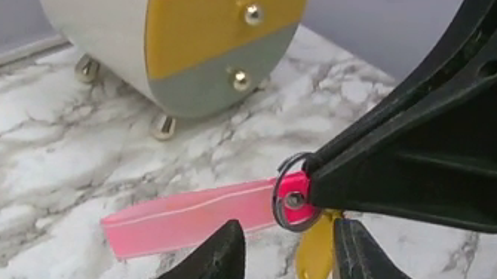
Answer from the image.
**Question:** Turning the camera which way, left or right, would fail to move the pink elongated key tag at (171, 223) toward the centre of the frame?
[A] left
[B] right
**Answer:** B

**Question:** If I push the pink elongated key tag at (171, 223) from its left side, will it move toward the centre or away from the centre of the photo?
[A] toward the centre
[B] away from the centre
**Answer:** A

